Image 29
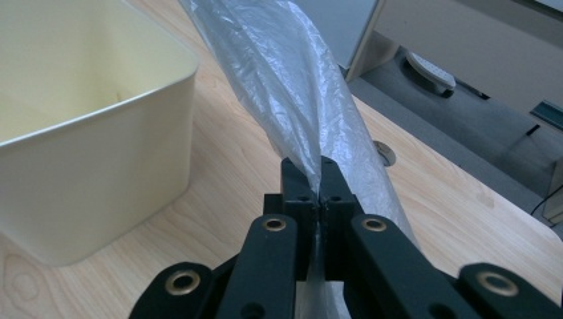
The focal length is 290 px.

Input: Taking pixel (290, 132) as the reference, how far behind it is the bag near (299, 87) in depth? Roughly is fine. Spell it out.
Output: Twenty millimetres.
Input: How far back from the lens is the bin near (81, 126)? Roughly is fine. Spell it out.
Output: One hundred fifty-two millimetres.
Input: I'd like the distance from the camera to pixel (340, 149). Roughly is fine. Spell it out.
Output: One hundred eighteen millimetres.
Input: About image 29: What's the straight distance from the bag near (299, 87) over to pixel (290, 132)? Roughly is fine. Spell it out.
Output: Thirty millimetres.
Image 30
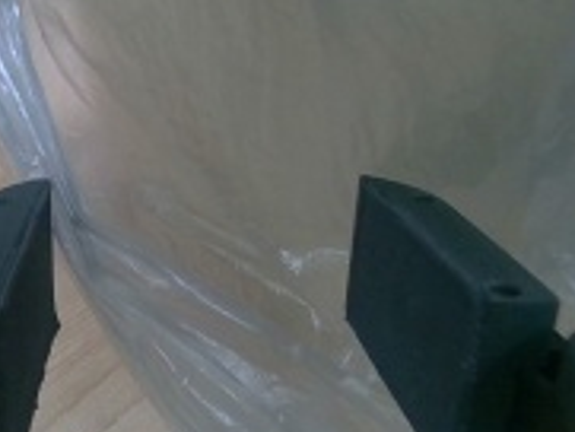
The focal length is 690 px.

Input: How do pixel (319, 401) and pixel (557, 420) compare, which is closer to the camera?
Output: Pixel (557, 420).
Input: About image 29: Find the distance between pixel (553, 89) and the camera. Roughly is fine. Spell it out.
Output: One thousand seventy-four millimetres.
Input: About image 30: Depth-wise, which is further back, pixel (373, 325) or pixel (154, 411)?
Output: Pixel (154, 411).
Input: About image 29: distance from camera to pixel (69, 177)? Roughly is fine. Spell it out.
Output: One hundred seventy millimetres.
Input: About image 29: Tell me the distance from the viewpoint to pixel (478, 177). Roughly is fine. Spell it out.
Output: One thousand three hundred fifty-four millimetres.
